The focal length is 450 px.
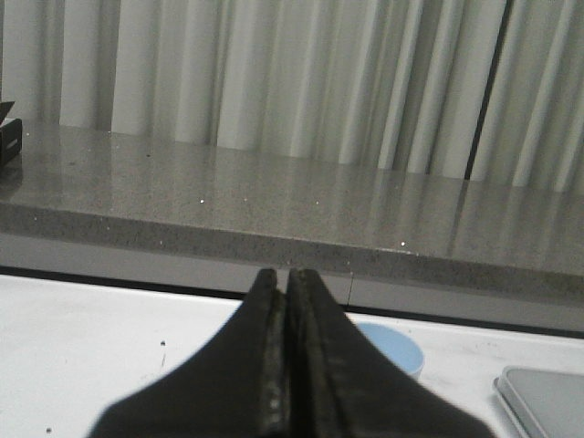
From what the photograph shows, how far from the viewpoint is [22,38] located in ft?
3.46

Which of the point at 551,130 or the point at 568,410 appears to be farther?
the point at 551,130

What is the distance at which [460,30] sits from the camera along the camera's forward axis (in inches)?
42.83

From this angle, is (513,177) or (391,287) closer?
(391,287)

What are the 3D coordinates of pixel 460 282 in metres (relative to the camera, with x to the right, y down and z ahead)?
(0.221, 0.110, 0.593)

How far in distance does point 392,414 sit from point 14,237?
24.99 inches

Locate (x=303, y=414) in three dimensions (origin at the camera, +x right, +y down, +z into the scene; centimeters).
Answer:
(0.2, 3.8, 7.9)

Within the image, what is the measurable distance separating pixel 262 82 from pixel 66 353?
0.82 metres

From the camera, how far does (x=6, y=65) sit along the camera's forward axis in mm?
1064

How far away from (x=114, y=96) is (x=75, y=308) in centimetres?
71.9

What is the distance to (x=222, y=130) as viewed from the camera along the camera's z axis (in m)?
1.15

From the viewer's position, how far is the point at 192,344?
48.8 centimetres

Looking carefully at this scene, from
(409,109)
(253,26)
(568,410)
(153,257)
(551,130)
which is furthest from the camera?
(551,130)

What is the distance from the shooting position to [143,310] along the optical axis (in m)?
0.54

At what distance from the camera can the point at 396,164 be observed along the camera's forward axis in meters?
1.19

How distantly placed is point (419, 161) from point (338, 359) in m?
1.13

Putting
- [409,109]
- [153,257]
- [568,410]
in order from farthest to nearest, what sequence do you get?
[409,109], [153,257], [568,410]

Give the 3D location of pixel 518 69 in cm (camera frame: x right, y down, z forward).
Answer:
(56.8, -32.4, 113.5)

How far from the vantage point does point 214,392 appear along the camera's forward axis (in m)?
0.06

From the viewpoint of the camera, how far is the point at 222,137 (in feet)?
3.79

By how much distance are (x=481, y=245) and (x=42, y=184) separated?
2.111 ft

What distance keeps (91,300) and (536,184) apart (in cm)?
117.1

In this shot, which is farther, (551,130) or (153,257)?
(551,130)
